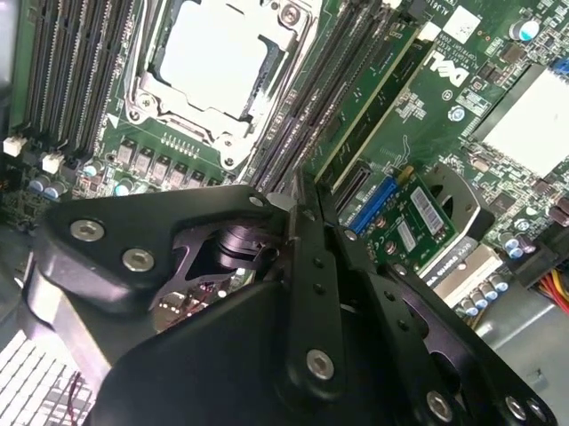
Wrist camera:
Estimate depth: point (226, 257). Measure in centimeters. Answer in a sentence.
Point (226, 257) sits 11.2 cm from the camera.
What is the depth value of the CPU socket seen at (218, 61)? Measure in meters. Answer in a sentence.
The range from the camera to the CPU socket seen at (218, 61) is 0.167 m.
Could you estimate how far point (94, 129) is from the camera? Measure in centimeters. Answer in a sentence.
The depth of point (94, 129) is 19.1 cm.
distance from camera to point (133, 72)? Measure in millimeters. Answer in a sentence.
Seen from the camera, point (133, 72) lies at a depth of 174 mm.
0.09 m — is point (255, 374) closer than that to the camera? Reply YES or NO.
YES
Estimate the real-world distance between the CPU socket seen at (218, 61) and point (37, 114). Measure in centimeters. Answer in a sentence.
Between the CPU socket seen at (218, 61) and point (37, 114), the distance is 10.6 cm.
